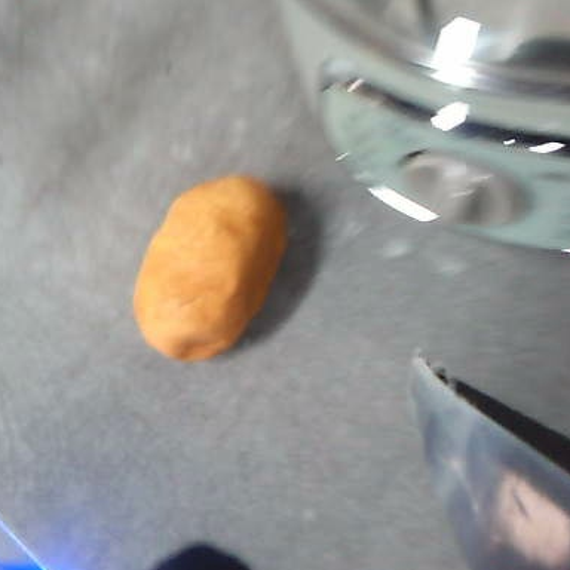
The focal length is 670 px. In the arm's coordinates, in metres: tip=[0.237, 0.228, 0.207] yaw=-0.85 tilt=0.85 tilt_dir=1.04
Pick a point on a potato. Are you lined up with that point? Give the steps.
Potato: pixel (211, 264)
Going straight down, the gripper lands at: (342, 490)
Offset right in the picture ≈ -0.040 m
Offset up in the picture ≈ 0.087 m
Picture right, in the arm's axes = (cos(yaw), sin(yaw)) = (cos(-0.85), sin(-0.85)) = (0.660, -0.751)
Picture up, in the arm's axes = (-sin(yaw), cos(yaw)) = (0.751, 0.660)
Move = offset right × picture right + offset up × picture up = -0.040 × (0.660, -0.751) + 0.087 × (0.751, 0.660) = (0.039, 0.087) m
Target = tip + move = (0.237, 0.228) + (0.039, 0.087) = (0.276, 0.315) m
Distance to move = √(0.039² + 0.087²) = 0.095 m
Lined up (within 0.02 m)? 0.095 ≥ 0.02, so no
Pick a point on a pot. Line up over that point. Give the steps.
Pot: pixel (478, 190)
Going straight down, the gripper lands at: (342, 490)
Offset right in the picture ≈ 0.063 m
Offset up in the picture ≈ 0.081 m
Picture right, in the arm's axes = (cos(yaw), sin(yaw)) = (cos(-0.85), sin(-0.85)) = (0.660, -0.751)
Picture up, in the arm's axes = (-sin(yaw), cos(yaw)) = (0.751, 0.660)
Move = offset right × picture right + offset up × picture up = 0.063 × (0.660, -0.751) + 0.081 × (0.751, 0.660) = (0.102, 0.006) m
Target = tip + move = (0.237, 0.228) + (0.102, 0.006) = (0.339, 0.234) m
Distance to move = √(0.102² + 0.006²) = 0.102 m
Lined up to begin with (within 0.02 m)? 0.102 ≥ 0.02, so no
